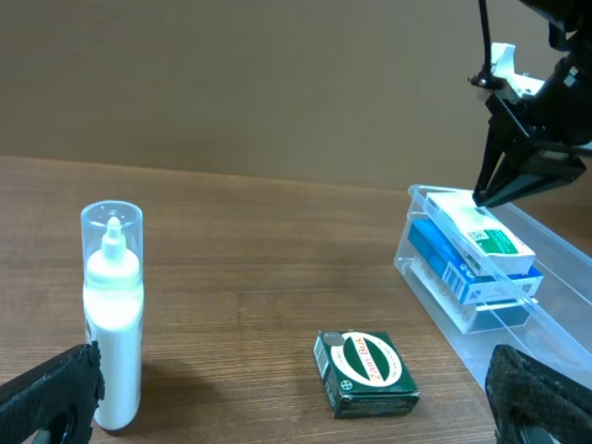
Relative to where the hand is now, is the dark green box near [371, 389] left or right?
Right!

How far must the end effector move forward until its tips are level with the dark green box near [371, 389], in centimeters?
About 13.2 centimeters, forward only.

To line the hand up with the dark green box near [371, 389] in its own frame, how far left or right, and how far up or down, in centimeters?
You'd move 5.3 centimeters right and 15.8 centimeters down.

